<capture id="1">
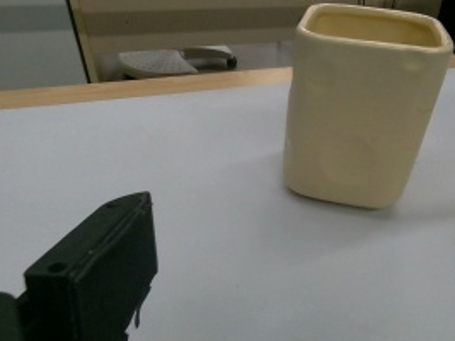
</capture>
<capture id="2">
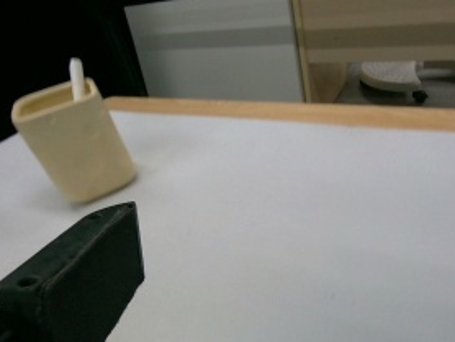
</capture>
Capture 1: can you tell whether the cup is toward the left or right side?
right

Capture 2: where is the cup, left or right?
left

